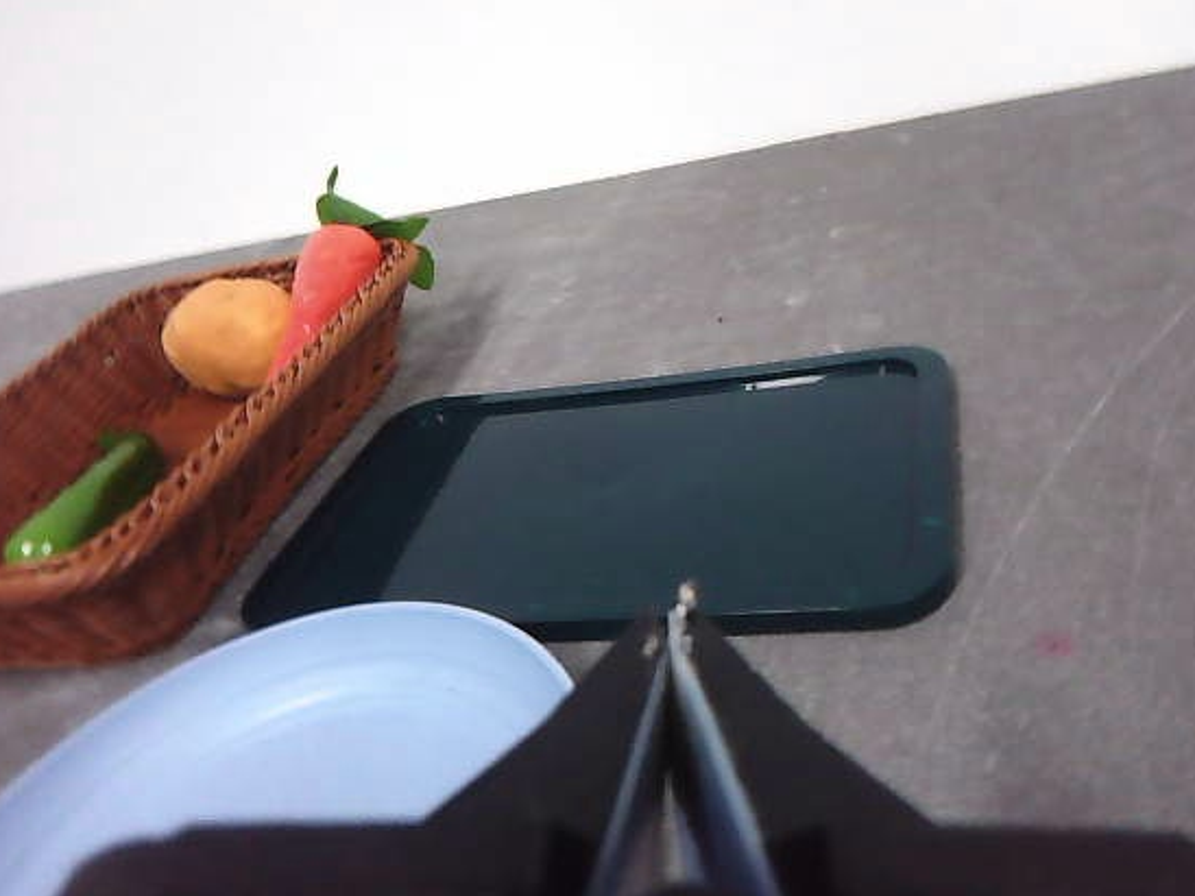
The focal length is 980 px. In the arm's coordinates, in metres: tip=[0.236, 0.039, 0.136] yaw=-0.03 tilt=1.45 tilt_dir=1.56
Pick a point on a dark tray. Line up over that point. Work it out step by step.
Dark tray: at (674, 495)
Where the gripper would land: below the picture
Gap right in the picture ≈ -0.022 m
Gap up in the picture ≈ 0.230 m
Picture right, in the arm's axes = (cos(yaw), sin(yaw)) = (cos(-0.03), sin(-0.03)) = (1.000, -0.030)
Picture up, in the arm's axes = (-sin(yaw), cos(yaw)) = (0.030, 1.000)
Move = gap right × picture right + gap up × picture up = -0.022 × (1.000, -0.030) + 0.230 × (0.030, 1.000) = (-0.015, 0.231) m
Goal = tip + move = (0.236, 0.039) + (-0.015, 0.231) = (0.221, 0.270) m
Distance to move = √((-0.015)² + 0.231²) = 0.231 m
Lined up to begin with (within 0.02 m)? 0.231 ≥ 0.02, so no
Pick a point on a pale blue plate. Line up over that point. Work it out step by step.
Pale blue plate: at (284, 733)
Where the gripper would land: below the picture
Gap right in the picture ≈ -0.154 m
Gap up in the picture ≈ 0.145 m
Picture right, in the arm's axes = (cos(yaw), sin(yaw)) = (cos(-0.03), sin(-0.03)) = (1.000, -0.030)
Picture up, in the arm's axes = (-sin(yaw), cos(yaw)) = (0.030, 1.000)
Move = gap right × picture right + gap up × picture up = -0.154 × (1.000, -0.030) + 0.145 × (0.030, 1.000) = (-0.150, 0.150) m
Goal = tip + move = (0.236, 0.039) + (-0.150, 0.150) = (0.086, 0.189) m
Distance to move = √((-0.150)² + 0.150²) = 0.212 m
Lined up to begin with (within 0.02 m)? 0.212 ≥ 0.02, so no
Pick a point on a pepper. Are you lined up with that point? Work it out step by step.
Pepper: at (86, 500)
Where the gripper would land: below the picture
Gap right in the picture ≈ -0.259 m
Gap up in the picture ≈ 0.251 m
Picture right, in the arm's axes = (cos(yaw), sin(yaw)) = (cos(-0.03), sin(-0.03)) = (1.000, -0.030)
Picture up, in the arm's axes = (-sin(yaw), cos(yaw)) = (0.030, 1.000)
Move = gap right × picture right + gap up × picture up = -0.259 × (1.000, -0.030) + 0.251 × (0.030, 1.000) = (-0.251, 0.259) m
Goal = tip + move = (0.236, 0.039) + (-0.251, 0.259) = (-0.015, 0.298) m
Distance to move = √((-0.251)² + 0.259²) = 0.361 m
Lined up (within 0.02 m)? 0.361 ≥ 0.02, so no
